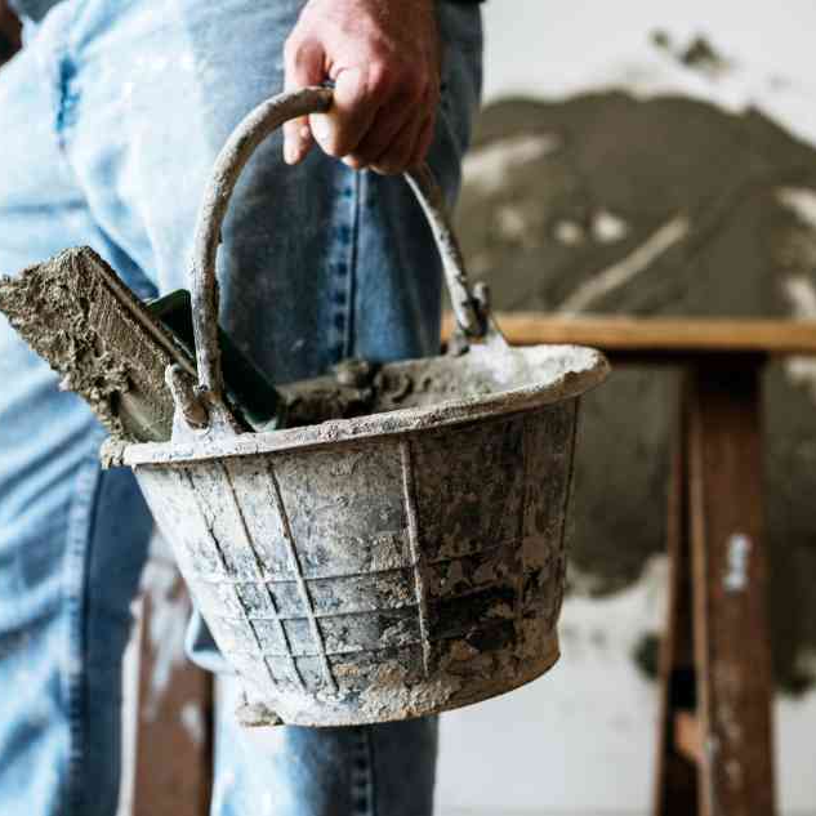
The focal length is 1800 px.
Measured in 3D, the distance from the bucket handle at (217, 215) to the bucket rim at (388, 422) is 176 millimeters.
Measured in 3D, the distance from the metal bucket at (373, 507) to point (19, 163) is 497 millimeters.
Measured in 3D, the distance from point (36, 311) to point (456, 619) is 326 millimeters.
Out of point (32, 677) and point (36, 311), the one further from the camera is point (32, 677).
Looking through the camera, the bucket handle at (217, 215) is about 1114 millimeters away.
